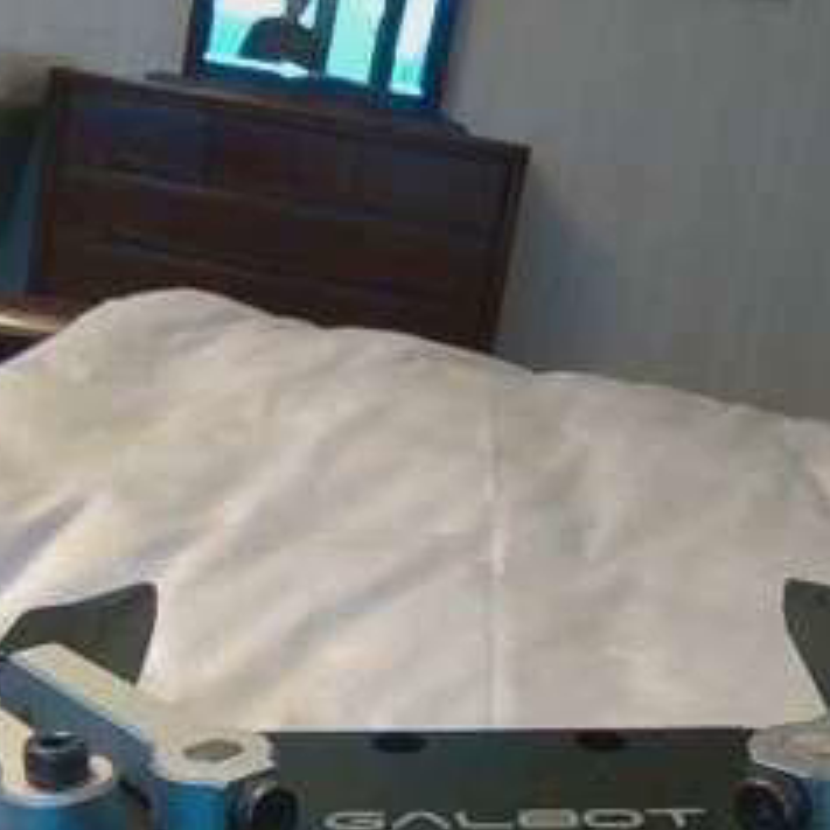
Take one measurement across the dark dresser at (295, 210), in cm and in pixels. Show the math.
Physical size ≈ 114.2 cm
Edges: (45, 181), (514, 237)
Size in the image = √((514 − 45)² + (237 − 181)²) = 472 px
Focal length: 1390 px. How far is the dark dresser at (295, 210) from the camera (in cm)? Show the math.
Depth = focal length × physical size ÷ size in the image = 1390 × 114.2 ÷ 472 = 336.3 cm
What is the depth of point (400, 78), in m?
3.736
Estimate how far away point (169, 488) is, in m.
1.042
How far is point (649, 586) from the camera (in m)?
1.023
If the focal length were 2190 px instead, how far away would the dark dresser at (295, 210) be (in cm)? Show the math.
Depth = focal length × physical size ÷ size in the image = 2190 × 114.2 ÷ 472 = 529.9 cm
